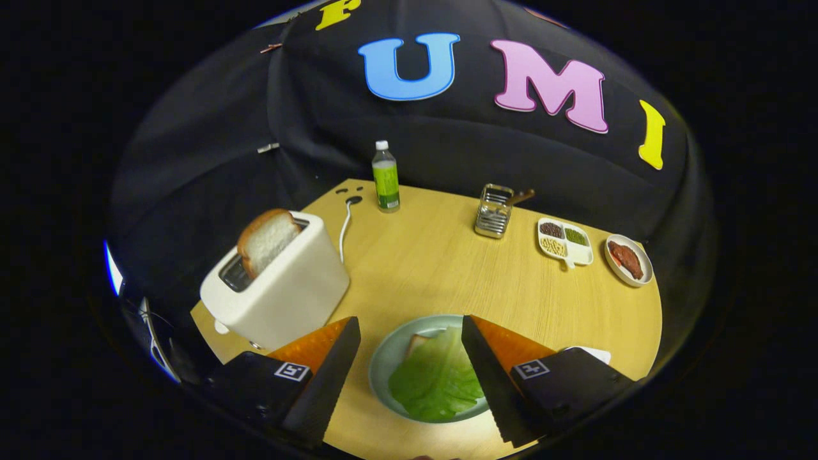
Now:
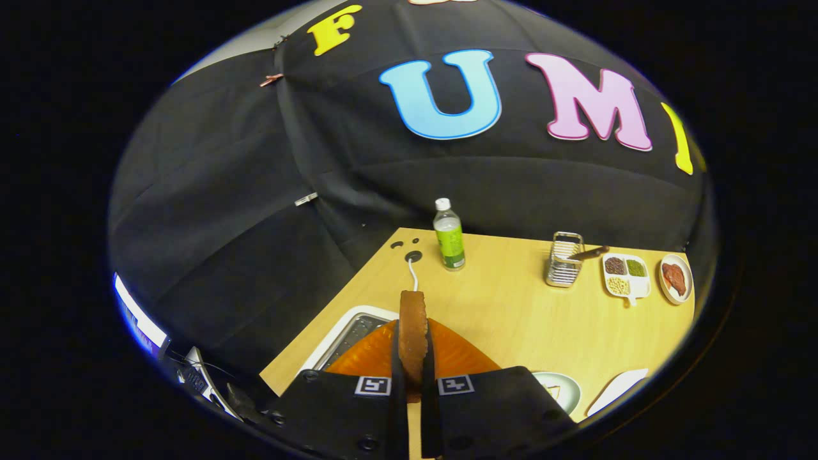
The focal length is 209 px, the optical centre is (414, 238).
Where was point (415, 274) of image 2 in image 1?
[350, 213]
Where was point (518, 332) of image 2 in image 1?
[437, 269]
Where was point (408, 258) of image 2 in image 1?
[348, 201]
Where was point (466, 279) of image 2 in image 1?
[396, 220]
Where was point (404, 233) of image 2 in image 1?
[351, 183]
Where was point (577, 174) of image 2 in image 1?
[520, 140]
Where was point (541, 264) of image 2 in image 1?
[473, 216]
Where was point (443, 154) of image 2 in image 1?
[394, 114]
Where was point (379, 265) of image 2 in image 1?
[321, 206]
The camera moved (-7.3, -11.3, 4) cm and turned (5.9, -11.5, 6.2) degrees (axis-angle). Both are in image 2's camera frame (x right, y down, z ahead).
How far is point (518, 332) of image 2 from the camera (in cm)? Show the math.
In image 1: (437, 269)
Lens distortion: too large to triangulate
Depth by eye ≈ 33.8 cm
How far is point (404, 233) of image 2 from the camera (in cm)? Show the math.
In image 1: (351, 183)
Lens distortion: too large to triangulate
Depth by eye ≈ 79.2 cm
